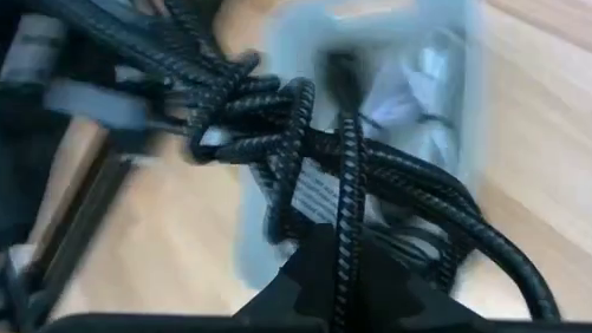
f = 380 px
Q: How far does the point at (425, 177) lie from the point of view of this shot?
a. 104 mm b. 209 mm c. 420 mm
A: a.
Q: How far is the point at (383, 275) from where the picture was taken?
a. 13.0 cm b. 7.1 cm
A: b.
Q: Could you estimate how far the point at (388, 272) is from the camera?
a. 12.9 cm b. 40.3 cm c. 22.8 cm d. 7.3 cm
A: d.
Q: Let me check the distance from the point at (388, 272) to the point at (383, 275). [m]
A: 0.002 m
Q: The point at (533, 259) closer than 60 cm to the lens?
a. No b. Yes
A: b.
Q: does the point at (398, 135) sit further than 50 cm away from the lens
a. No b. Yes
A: a.
